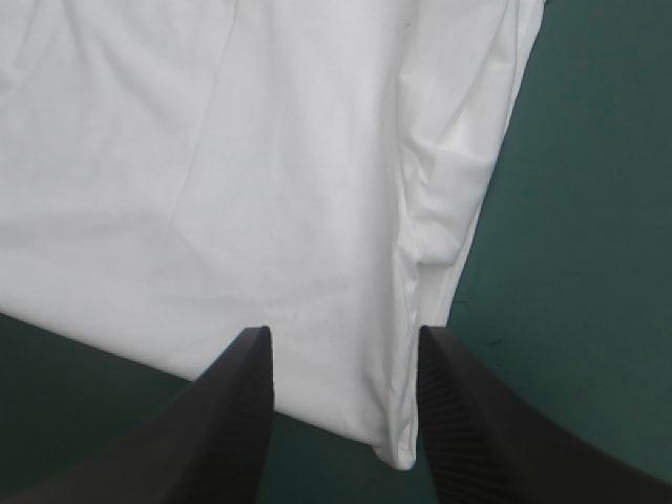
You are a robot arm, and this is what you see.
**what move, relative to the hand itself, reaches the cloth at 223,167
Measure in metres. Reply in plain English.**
Looks like 0.065 m to the left, 0.001 m up and 0.184 m forward.

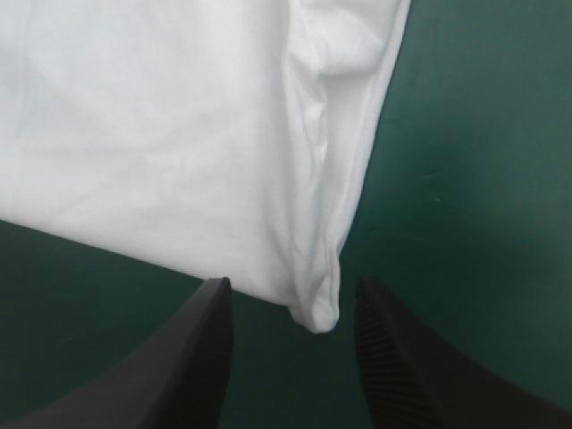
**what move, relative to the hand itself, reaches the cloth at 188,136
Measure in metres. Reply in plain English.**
Looks like 0.041 m to the left, 0.032 m up and 0.073 m forward.

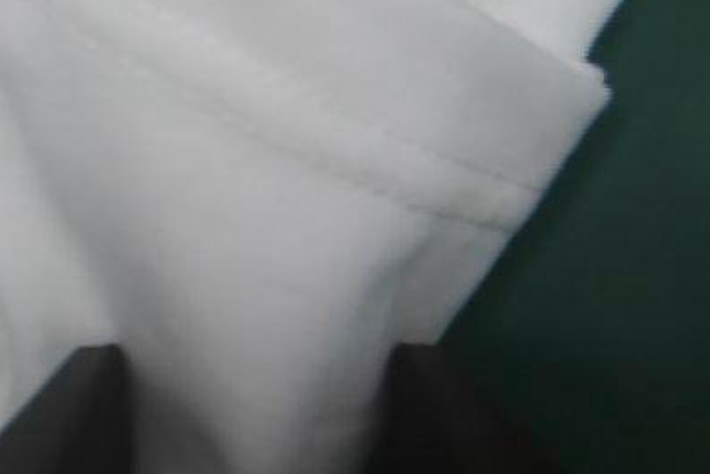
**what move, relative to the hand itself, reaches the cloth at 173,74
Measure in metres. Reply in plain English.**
Looks like 0.010 m to the left, 0.045 m up and 0.010 m forward.

